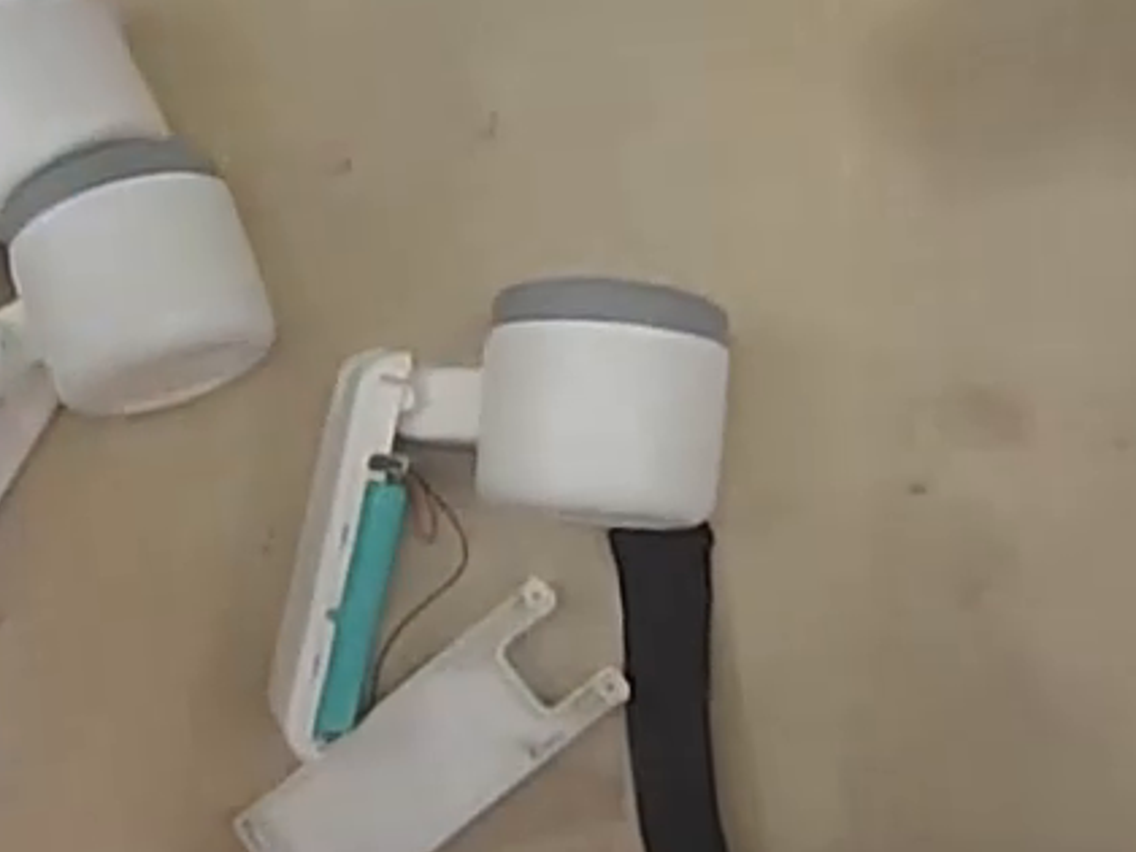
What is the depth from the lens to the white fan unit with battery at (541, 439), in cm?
41.6
